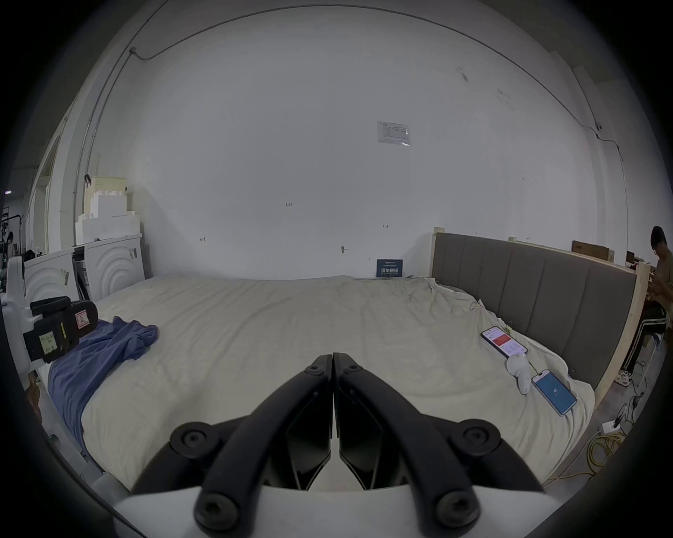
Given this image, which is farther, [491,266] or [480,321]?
[491,266]

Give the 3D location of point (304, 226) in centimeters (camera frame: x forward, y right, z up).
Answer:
(120.2, -19.8, 26.8)

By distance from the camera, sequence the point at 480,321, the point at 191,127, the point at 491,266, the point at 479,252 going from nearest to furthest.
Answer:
the point at 480,321 → the point at 491,266 → the point at 479,252 → the point at 191,127

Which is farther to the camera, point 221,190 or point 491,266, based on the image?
point 221,190

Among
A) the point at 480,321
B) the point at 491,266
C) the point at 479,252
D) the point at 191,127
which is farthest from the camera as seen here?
the point at 191,127

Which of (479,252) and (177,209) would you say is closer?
(479,252)

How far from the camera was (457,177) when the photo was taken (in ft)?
3.77

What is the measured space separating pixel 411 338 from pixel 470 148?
4.804 feet

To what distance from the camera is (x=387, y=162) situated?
1.13m

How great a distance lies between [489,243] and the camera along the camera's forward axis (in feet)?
2.13

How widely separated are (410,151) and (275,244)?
108.0cm

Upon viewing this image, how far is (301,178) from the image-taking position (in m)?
1.14

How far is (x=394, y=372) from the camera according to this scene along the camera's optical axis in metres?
0.42

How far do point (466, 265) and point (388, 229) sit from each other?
0.55 m

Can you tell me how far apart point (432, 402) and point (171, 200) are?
1834 millimetres

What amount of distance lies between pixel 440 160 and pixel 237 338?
4.969 ft

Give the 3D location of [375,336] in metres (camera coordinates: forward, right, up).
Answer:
(0.571, 0.116, -0.202)

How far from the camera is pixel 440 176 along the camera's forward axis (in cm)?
115.0

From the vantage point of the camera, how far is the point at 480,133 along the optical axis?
3.466ft

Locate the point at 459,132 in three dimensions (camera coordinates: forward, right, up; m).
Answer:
(1.066, 0.907, 1.017)

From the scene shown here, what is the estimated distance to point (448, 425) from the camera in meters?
0.05

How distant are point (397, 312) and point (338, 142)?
1.06m

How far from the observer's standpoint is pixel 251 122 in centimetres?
102.7
